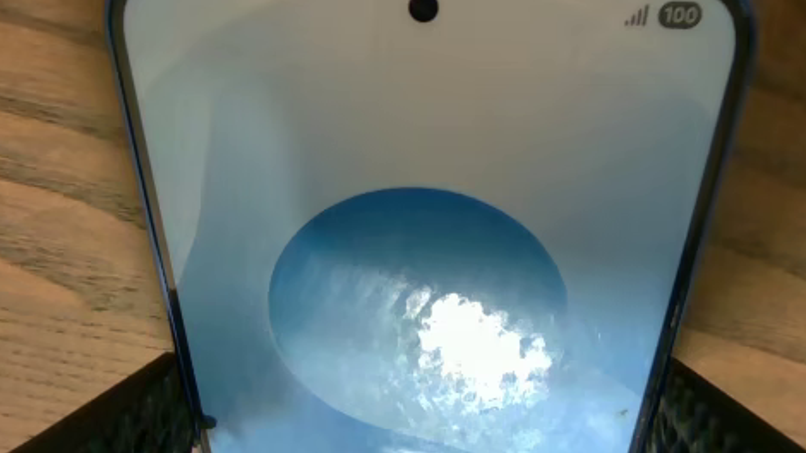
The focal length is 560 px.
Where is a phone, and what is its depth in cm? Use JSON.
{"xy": [429, 126], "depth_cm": 7.2}
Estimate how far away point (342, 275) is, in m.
0.082
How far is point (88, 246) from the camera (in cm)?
8.8
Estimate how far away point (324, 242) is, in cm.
8.0
